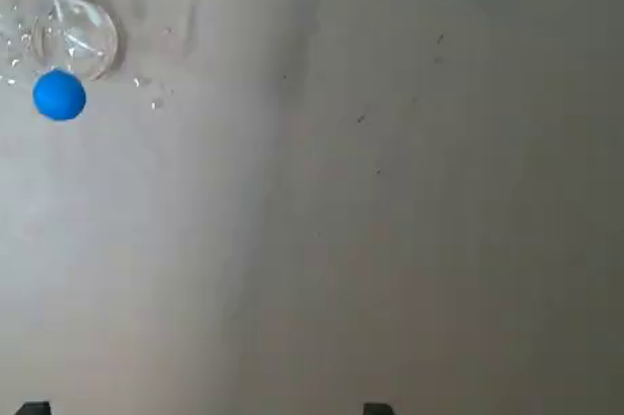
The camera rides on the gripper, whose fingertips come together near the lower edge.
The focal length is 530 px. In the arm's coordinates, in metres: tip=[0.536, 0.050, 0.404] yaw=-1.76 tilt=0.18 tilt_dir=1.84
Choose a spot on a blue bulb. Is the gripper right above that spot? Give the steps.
Blue bulb: at (59, 92)
Spot straight below the gripper: (297, 202)
Offset right in the picture: about -0.145 m
Offset up in the picture: about 0.103 m
Picture right, in the arm's axes = (cos(yaw), sin(yaw)) = (cos(-1.76), sin(-1.76)) = (-0.188, -0.982)
Picture up, in the arm's axes = (-sin(yaw), cos(yaw)) = (0.982, -0.188)
Move = offset right * picture right + offset up * picture up = -0.145 * (-0.188, -0.982) + 0.103 * (0.982, -0.188) = (0.128, 0.123) m
New position = tip + move = (0.536, 0.050) + (0.128, 0.123) = (0.664, 0.173) m
Distance to move = sqrt(0.128^2 + 0.123^2) = 0.178 m
Lined up (within 0.02 m)? 0.178 >= 0.02, so no
